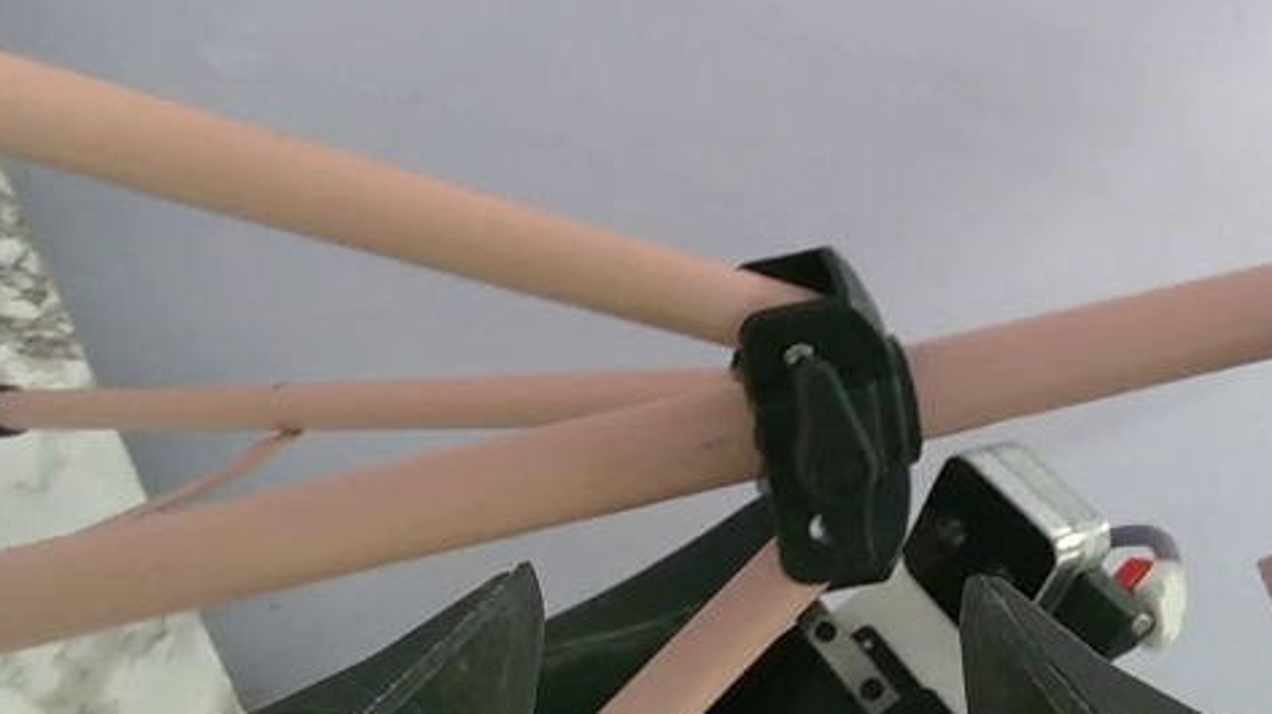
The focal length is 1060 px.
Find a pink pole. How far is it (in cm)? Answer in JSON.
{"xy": [47, 114], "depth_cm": 14.9}
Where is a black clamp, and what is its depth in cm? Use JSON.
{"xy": [820, 367], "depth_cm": 17.0}
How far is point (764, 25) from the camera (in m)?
0.481
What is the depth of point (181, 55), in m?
0.450
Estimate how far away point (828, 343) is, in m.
0.174
